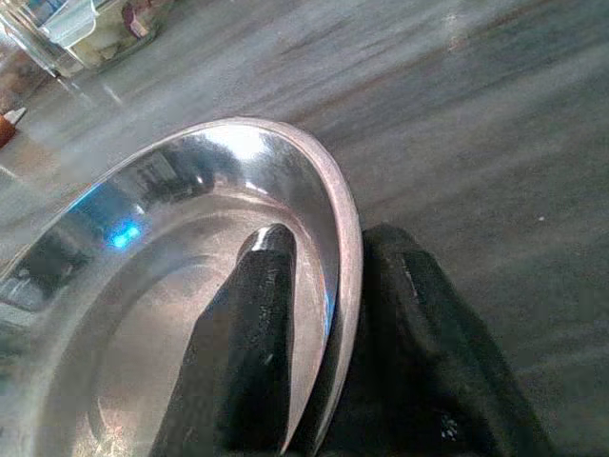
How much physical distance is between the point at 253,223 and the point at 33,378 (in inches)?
4.45

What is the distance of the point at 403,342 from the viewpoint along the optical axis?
0.222 feet

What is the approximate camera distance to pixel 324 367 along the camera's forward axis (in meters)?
0.067

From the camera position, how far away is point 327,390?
0.064 metres

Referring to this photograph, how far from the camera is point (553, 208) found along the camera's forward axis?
8.6 cm

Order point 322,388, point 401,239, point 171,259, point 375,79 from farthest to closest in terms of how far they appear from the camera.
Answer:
point 171,259
point 375,79
point 401,239
point 322,388

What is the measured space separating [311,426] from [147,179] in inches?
5.84

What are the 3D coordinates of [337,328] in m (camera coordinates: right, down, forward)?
(0.006, 0.019, 0.071)

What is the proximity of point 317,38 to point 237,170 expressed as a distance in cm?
8.9

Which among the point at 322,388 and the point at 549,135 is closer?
the point at 322,388

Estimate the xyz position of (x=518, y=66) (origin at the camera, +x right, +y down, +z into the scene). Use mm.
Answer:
(64, -48, 117)

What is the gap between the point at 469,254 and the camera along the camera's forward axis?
83 mm

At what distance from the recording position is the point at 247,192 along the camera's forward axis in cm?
16.4

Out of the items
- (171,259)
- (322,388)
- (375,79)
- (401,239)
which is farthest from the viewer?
(171,259)

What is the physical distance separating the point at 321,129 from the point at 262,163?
1.02 inches

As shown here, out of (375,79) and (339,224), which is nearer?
(339,224)

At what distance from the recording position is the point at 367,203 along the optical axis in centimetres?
10.6

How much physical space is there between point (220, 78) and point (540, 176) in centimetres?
17.9

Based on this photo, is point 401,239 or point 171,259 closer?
point 401,239

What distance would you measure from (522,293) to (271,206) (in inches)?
3.88

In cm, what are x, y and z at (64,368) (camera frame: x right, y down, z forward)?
(-10.3, 6.1, 16.3)

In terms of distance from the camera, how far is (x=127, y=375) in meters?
0.149

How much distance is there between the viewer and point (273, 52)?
211 mm
